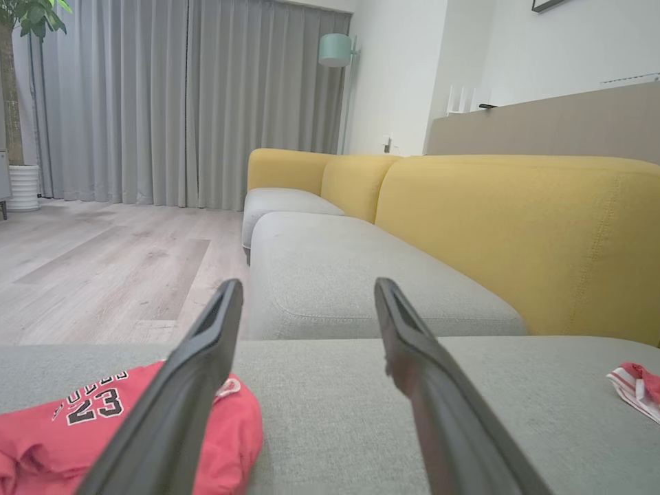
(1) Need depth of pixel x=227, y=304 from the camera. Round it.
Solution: 9 centimetres, roughly.
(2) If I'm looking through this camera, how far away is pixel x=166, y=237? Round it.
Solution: Depth: 222 centimetres.
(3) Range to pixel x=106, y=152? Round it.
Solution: Pixel x=106, y=152 sits about 316 centimetres away.
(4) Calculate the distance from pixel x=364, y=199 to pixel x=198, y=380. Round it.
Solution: I'd say 181 centimetres.
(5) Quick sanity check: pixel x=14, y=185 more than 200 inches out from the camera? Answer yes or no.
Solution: no
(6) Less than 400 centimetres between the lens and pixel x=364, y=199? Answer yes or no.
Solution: yes
